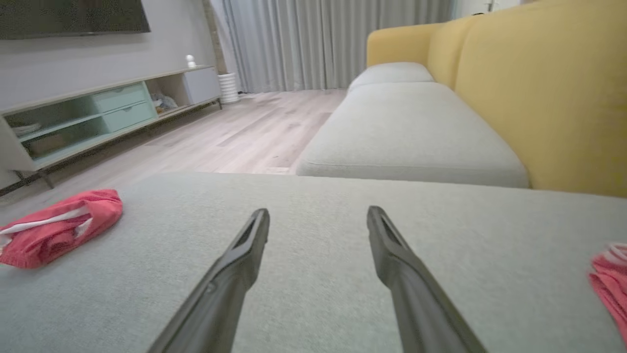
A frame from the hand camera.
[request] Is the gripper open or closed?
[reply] The gripper is open.
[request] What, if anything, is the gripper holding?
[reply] The gripper isn't holding anything.
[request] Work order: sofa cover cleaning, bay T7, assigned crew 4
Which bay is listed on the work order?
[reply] Bay T7
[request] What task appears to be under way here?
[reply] It looks like handling or tidying up the red and white cloth items on the sofa.
[request] distance from camera to the cushion at (318, 274)? Use m.
[reply] about 0.26 m
